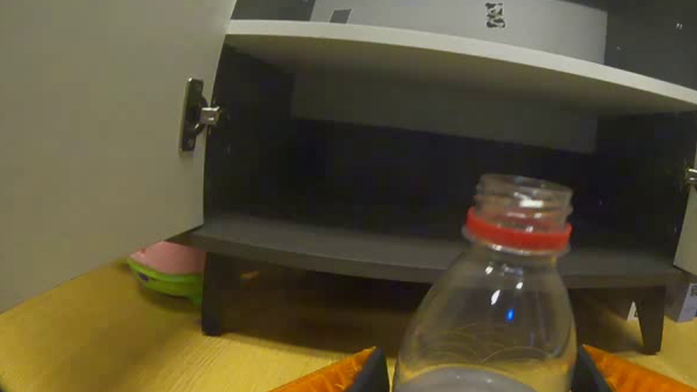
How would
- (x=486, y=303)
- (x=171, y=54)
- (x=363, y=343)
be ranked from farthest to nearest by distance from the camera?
(x=363, y=343) > (x=171, y=54) > (x=486, y=303)

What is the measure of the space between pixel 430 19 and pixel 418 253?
16.39 inches

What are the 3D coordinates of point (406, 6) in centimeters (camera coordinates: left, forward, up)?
(-6.9, 51.0, 32.9)

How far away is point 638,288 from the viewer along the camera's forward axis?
0.281 metres

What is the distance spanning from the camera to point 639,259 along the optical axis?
27.7 centimetres

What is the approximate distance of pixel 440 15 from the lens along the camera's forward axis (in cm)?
50.4

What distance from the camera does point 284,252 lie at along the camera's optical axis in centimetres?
29.1

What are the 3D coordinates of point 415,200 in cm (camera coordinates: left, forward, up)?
(-9.3, 52.4, -0.8)

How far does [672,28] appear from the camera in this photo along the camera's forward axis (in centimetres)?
27.9

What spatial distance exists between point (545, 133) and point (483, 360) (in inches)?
18.80

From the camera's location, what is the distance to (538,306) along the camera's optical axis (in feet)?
0.345

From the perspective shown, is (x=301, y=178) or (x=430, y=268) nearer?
(x=430, y=268)

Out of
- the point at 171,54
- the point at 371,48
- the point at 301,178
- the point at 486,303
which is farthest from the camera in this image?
the point at 301,178

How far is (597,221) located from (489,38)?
1.162 ft

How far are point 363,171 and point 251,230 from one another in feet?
0.862

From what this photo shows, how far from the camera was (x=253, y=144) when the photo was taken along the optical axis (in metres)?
0.432

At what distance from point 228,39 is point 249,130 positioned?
12.8 centimetres

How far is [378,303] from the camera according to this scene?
453 millimetres

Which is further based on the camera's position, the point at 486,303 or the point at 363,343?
the point at 363,343

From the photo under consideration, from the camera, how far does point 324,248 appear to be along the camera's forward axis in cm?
30.3

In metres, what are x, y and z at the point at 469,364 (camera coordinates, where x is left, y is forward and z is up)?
(-0.035, 0.110, -0.065)

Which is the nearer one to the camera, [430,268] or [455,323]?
[455,323]

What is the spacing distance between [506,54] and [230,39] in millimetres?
246
